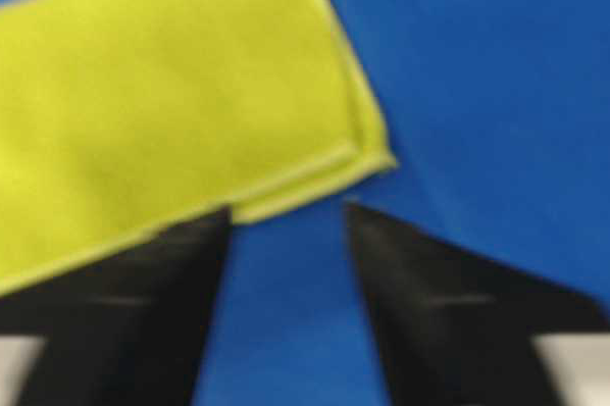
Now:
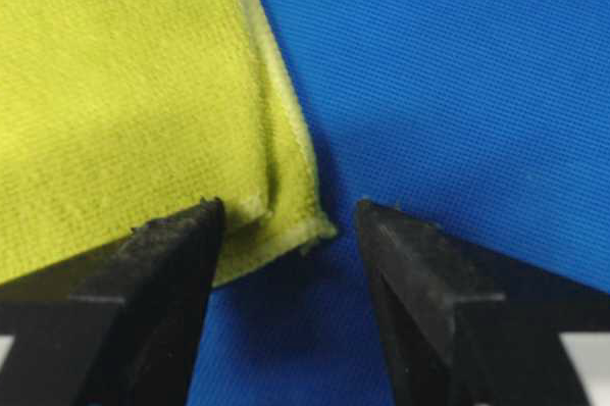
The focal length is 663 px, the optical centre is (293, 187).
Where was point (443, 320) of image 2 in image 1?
on the gripper
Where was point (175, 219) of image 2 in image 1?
on the gripper
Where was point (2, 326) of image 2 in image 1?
on the gripper
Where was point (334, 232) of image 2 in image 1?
[402, 160]
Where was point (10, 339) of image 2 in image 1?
on the gripper
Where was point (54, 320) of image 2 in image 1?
on the gripper
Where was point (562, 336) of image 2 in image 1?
on the gripper
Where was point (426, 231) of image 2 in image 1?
on the gripper
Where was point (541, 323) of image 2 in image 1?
on the gripper
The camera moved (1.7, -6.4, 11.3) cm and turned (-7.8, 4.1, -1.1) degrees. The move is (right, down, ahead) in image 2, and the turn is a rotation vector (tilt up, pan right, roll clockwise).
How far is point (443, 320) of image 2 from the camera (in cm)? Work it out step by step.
Match in image 1: it moves with the camera, so can't triangulate
Estimated depth ≈ 9.3 cm
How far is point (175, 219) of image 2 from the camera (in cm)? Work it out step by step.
Match in image 1: it moves with the camera, so can't triangulate
Estimated depth ≈ 13.1 cm
